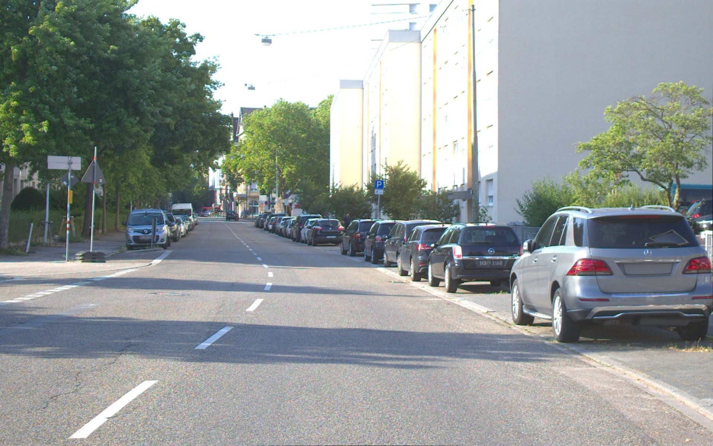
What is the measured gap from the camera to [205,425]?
365 inches

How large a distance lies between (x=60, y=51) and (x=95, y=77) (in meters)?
1.92

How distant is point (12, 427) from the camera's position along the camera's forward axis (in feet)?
29.9

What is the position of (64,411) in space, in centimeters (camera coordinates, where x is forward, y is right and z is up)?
(994, -226, -150)

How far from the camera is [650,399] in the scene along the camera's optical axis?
454 inches

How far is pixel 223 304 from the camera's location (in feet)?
72.6

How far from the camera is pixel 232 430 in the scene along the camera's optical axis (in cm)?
912

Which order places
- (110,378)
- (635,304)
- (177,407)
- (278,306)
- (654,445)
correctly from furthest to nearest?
(278,306) > (635,304) > (110,378) > (177,407) > (654,445)

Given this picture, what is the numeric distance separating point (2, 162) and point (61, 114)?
117 inches

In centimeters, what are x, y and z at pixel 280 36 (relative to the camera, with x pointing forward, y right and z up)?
(5396, -311, 765)

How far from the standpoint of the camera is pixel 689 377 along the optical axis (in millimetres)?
13065

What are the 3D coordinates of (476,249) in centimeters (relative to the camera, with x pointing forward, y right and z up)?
(2684, 258, -65)

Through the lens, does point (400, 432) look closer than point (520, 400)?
Yes

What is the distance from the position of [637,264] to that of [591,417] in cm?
576

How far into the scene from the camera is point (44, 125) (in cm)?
4145

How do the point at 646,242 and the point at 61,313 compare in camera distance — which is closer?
the point at 646,242

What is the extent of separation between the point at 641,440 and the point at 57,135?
3531cm

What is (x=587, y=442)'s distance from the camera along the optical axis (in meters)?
8.99

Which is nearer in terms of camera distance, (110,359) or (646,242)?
(110,359)

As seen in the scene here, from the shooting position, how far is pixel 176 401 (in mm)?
10396

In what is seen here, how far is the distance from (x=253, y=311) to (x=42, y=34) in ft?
76.7

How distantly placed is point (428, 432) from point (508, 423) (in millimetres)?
855

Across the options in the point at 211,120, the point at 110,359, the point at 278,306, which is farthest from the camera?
the point at 211,120
